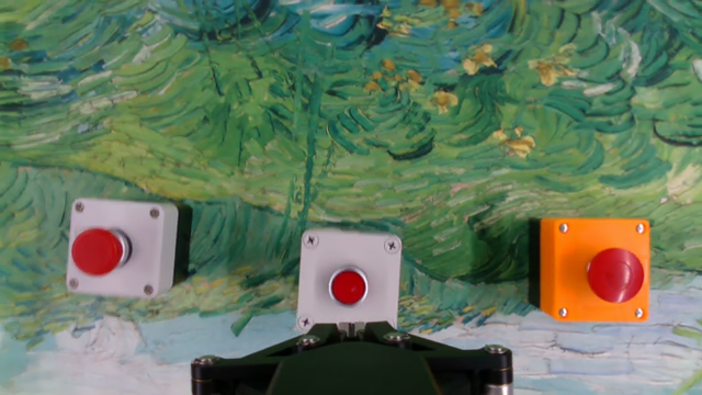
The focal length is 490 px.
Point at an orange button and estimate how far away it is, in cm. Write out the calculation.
Location: (595, 269)
Endpoints: (595, 218), (595, 320)
Size in pixels = 320 - 218 = 102 px
Actual size ≈ 7.8 cm
Distance from the camera = focal length * actual size / size in pixels = 490 * 7.8 / 102 = 37.5 cm
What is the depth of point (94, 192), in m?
0.448
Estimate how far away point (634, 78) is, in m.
0.441
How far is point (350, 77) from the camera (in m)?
0.445
